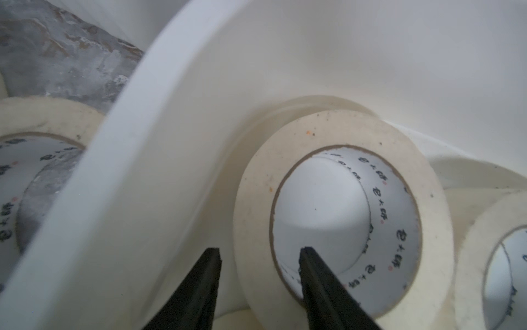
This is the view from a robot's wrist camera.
the tape roll seen at (409, 220) side-to-side offset: Right 8.2cm
fingertip plane to the tape roll seen at (409, 220): 1.3cm
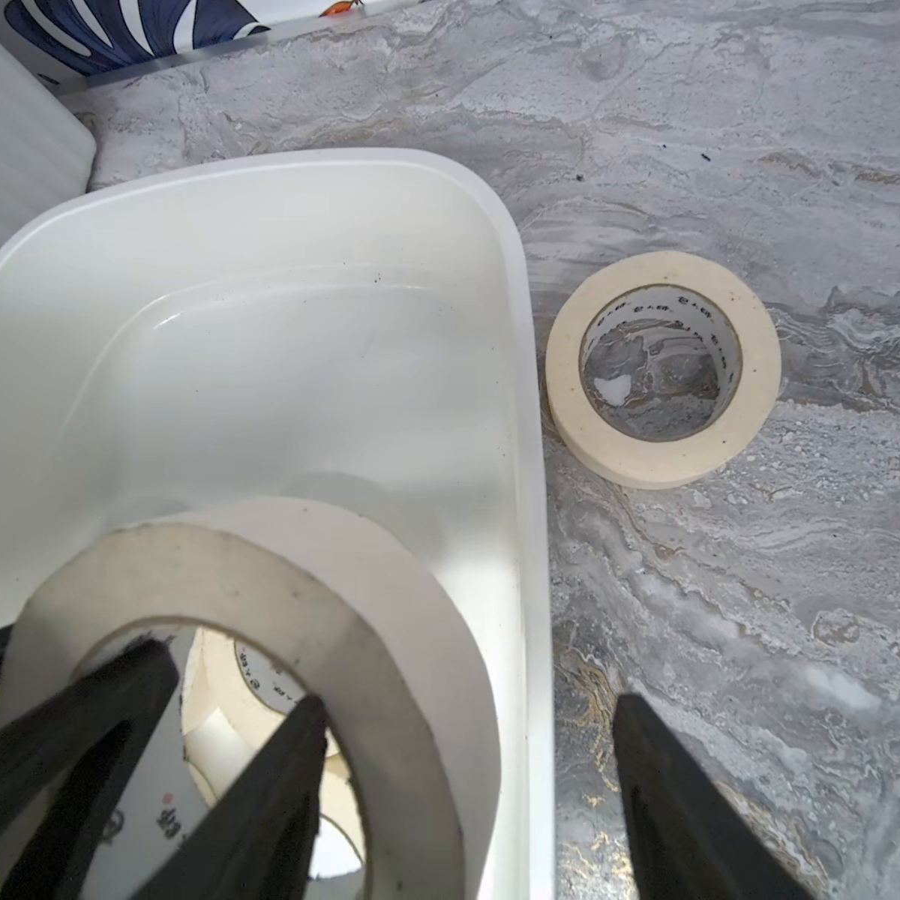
the roll seen at (666, 286) side-to-side offset: Right 10.2cm
fingertip plane to the roll seen at (666, 286): 22.2cm
